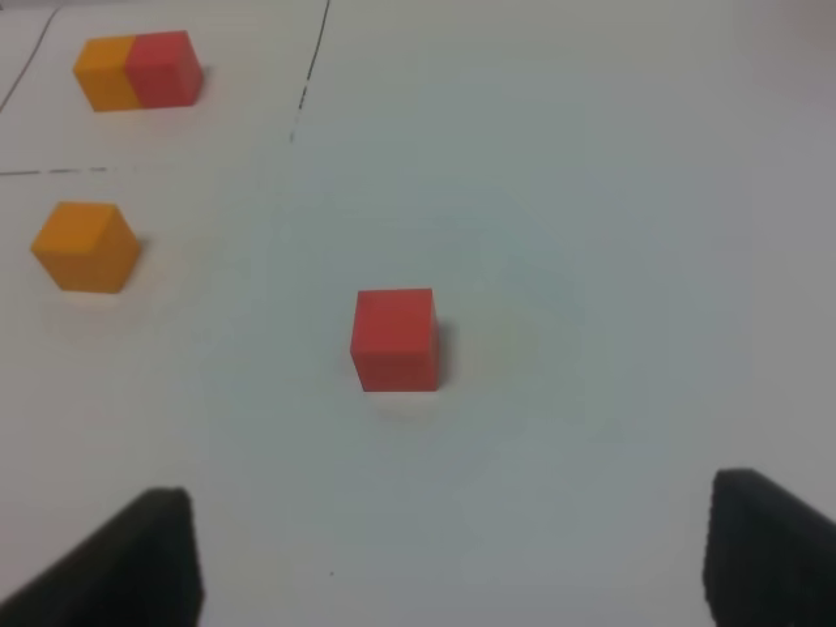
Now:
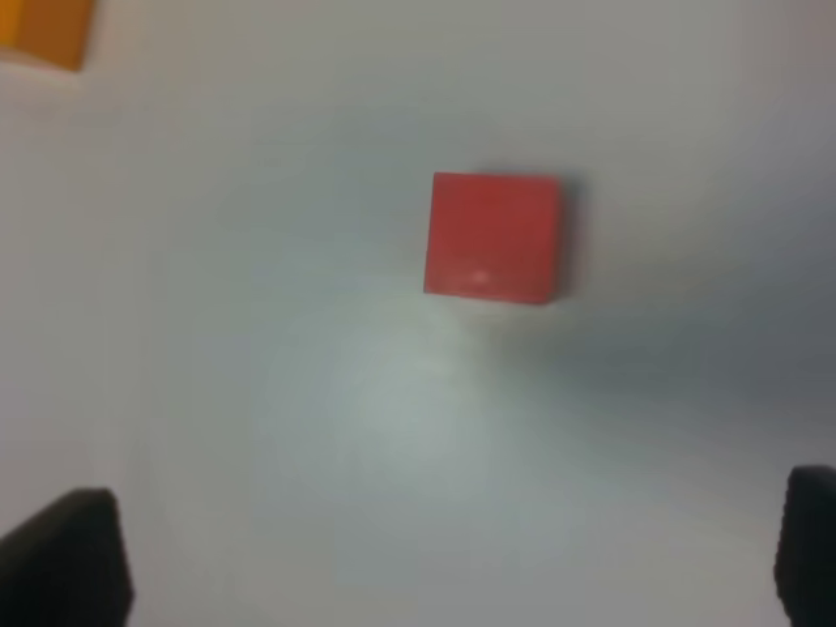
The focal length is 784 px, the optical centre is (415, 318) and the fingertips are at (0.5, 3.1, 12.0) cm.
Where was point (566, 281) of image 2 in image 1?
[444, 376]
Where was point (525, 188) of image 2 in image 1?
[412, 297]
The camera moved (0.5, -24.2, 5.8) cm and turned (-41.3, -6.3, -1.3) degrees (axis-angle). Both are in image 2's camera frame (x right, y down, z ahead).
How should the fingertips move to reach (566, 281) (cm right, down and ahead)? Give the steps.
Same point in image 1: (444, 376)
Lens distortion: small
Without the rotation = (444, 376) rotated by (41.3, 6.3, 1.3) degrees = (560, -276)
Shift in y = -276 - 281 = -557 px
Pixels from centre = -276 - 318 = -594 px
Depth = (focal length × move down - pixels from centre × move ahead) / shift = (784 × (-24.2) - (-594) × 5.8) / (-557) = (-18972.8 - (-3445.2)) / (-557) = -15527.6 / (-557) = 27.9 cm
Right of the camera = (x - centre x) × depth / focal length = (566 - 415) × 27.9 / 784 = 5.4 cm
Down from the camera = (y - centre y) × depth / focal length = (281 - 318) × 27.9 / 784 = -1.3 cm
Offset = (right, down, depth) - fingertips = (5.4, -1.3, 27.9) - (0.5, 3.1, 12.0) = (4.9, -4.4, 15.9) cm
If I closed now, would that point be between the fingertips? no
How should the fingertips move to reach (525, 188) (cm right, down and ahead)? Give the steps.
Same point in image 1: (412, 297)
Lens distortion: small
Without the rotation = (412, 297) rotated by (41.3, 6.3, 1.3) degrees = (527, -411)
Shift in y = -411 - 188 = -599 px
Pixels from centre = -411 - 318 = -729 px
Depth = (focal length × move down - pixels from centre × move ahead) / shift = (784 × (-24.2) - (-729) × 5.8) / (-599) = (-18972.8 - (-4228.2)) / (-599) = -14744.6 / (-599) = 24.6 cm
Right of the camera = (x - centre x) × depth / focal length = (525 - 415) × 24.6 / 784 = 3.5 cm
Down from the camera = (y - centre y) × depth / focal length = (188 - 318) × 24.6 / 784 = -4.1 cm
Offset = (right, down, depth) - fingertips = (3.5, -4.1, 24.6) - (0.5, 3.1, 12.0) = (3.0, -7.2, 12.6) cm
If I closed now, would that point be between the fingertips? no
